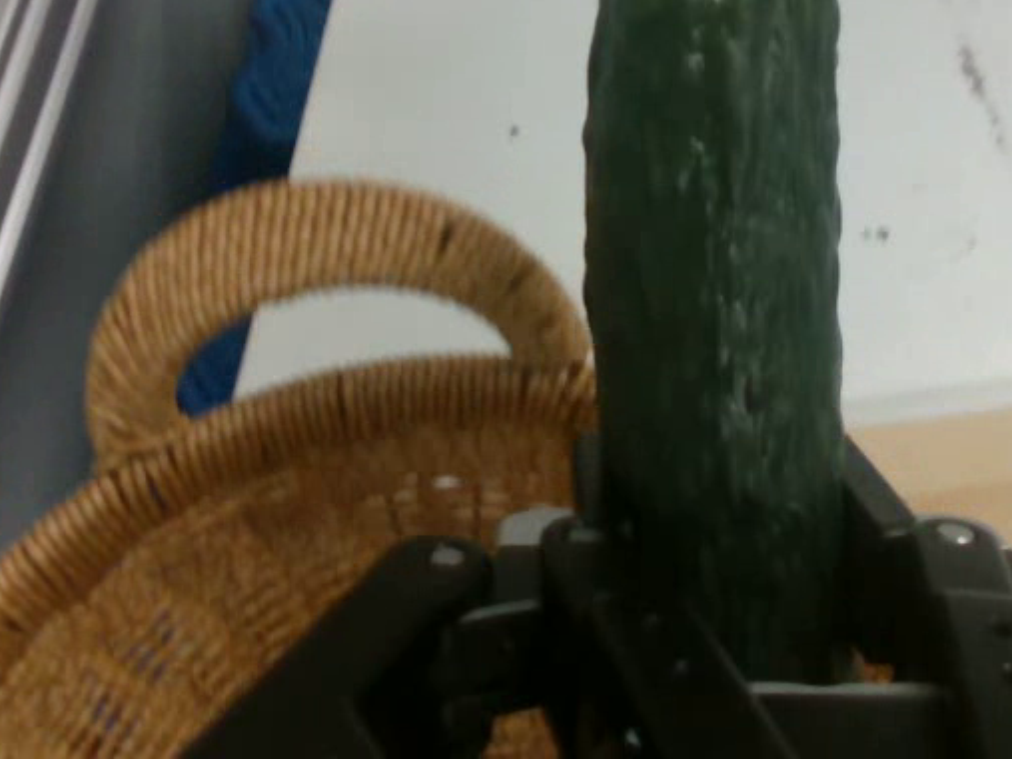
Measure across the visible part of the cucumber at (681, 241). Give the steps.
True span ≈ 3.0 cm
Edges: (585, 242), (836, 240)
Span in the image = √((836 - 585)² + (242 - 240)²) = 251 px
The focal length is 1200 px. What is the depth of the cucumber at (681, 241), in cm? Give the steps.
Distance = focal length · true span / span in the image = 1200 · 3.0 / 251 = 14.3 cm
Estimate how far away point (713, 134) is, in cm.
13.5
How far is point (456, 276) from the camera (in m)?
0.25
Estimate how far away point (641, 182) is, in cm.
14.0
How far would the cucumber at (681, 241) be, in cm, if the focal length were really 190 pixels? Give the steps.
Distance = focal length · true span / span in the image = 190 · 3.0 / 251 = 2.3 cm
